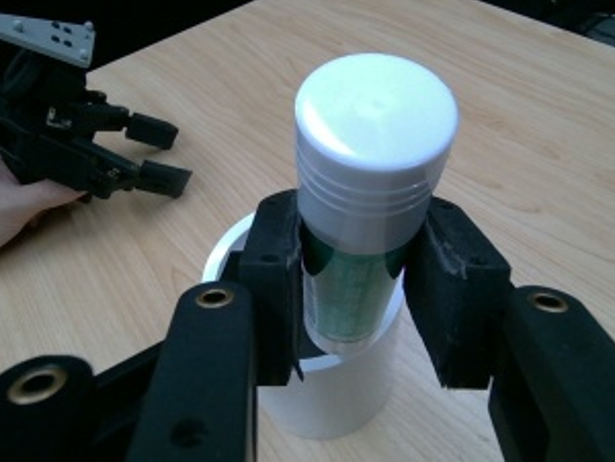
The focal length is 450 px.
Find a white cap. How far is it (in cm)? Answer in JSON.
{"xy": [376, 105], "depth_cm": 7.3}
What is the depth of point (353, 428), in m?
0.229
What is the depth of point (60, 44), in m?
0.281
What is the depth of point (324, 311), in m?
0.115
